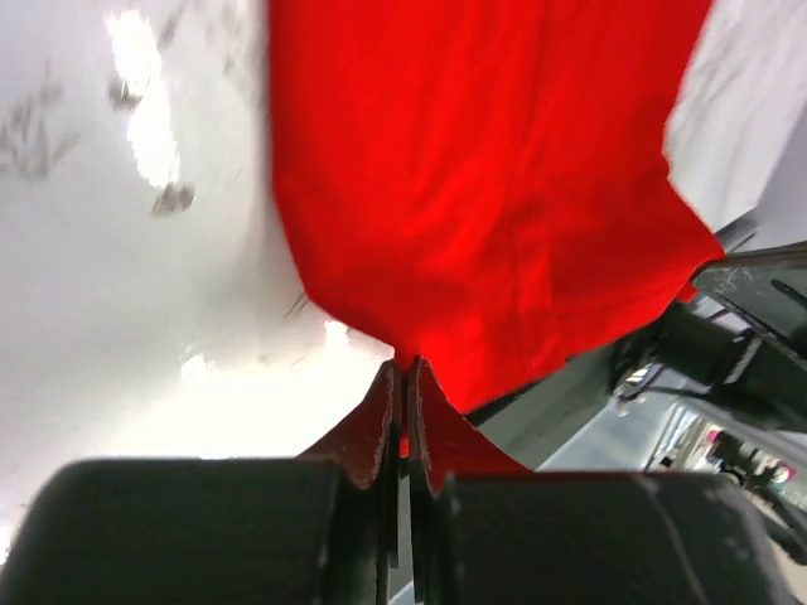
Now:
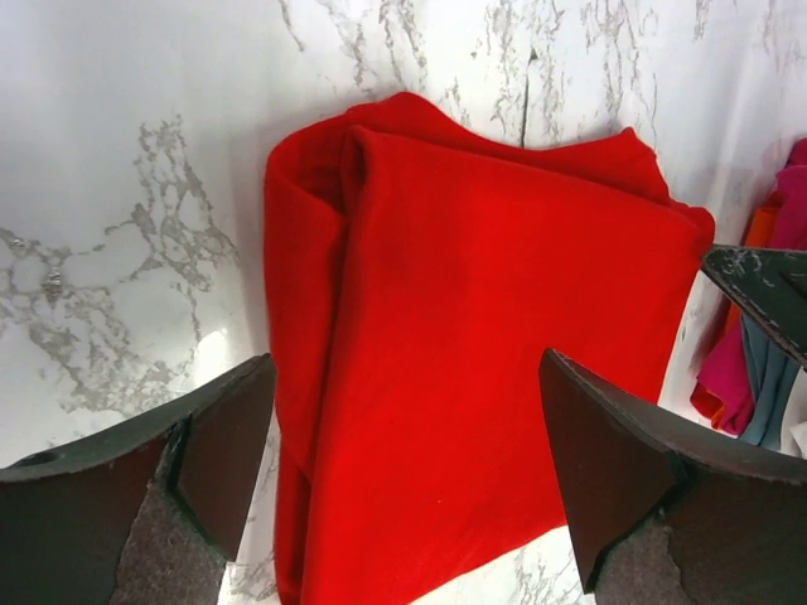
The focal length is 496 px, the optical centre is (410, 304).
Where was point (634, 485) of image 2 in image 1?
on the gripper
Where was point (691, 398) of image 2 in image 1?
out of view
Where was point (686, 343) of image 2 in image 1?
out of view
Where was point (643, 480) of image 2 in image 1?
on the gripper
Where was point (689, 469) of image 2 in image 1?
on the gripper
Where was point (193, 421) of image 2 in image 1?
on the gripper
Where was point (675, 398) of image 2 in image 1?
out of view
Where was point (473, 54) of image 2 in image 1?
out of view
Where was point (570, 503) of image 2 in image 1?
on the gripper
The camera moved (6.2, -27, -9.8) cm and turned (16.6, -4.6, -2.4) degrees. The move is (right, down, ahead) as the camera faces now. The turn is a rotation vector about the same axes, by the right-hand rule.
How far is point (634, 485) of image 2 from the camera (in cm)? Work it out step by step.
Match in image 1: it moves with the camera, so can't triangulate
Depth ≈ 8.7 cm
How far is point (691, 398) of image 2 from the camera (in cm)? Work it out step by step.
Match in image 1: out of view, so can't triangulate
Depth ≈ 45.9 cm
